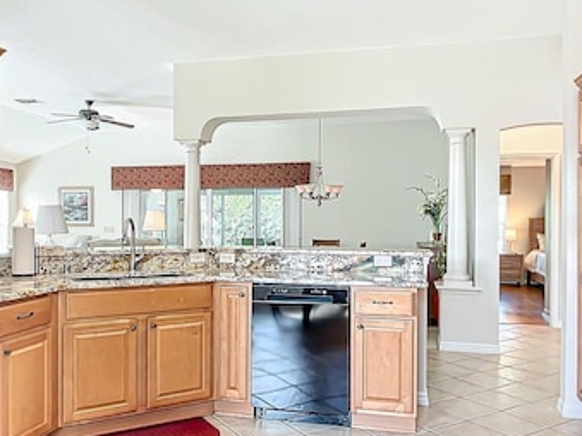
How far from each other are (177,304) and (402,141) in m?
6.24

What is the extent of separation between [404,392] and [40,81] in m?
5.45

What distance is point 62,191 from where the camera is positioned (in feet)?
33.6

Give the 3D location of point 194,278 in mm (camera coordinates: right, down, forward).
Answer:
(-599, 379, 3369)

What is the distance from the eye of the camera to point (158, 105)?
769 cm

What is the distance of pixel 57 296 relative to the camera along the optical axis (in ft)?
9.60

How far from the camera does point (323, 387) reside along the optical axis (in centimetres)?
331

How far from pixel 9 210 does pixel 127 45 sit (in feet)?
22.4

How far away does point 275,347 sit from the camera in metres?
3.36

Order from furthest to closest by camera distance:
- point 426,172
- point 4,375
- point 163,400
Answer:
1. point 426,172
2. point 163,400
3. point 4,375

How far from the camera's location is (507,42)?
499 cm

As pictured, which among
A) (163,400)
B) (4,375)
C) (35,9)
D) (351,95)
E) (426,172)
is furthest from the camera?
(426,172)

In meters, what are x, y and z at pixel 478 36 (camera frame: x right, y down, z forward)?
(1.62, -1.58, 4.88)

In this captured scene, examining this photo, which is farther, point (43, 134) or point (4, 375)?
point (43, 134)

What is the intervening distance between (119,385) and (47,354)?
456 millimetres

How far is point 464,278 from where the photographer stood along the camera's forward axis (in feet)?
17.4

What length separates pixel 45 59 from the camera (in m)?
5.45

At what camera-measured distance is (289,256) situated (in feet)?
12.5

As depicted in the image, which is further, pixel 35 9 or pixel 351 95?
pixel 351 95

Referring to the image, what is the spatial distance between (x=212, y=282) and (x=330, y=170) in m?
5.81

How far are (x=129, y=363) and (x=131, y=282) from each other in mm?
463

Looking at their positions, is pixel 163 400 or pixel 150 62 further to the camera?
pixel 150 62

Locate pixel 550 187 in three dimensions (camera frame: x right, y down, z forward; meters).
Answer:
(3.40, -0.39, 7.39)
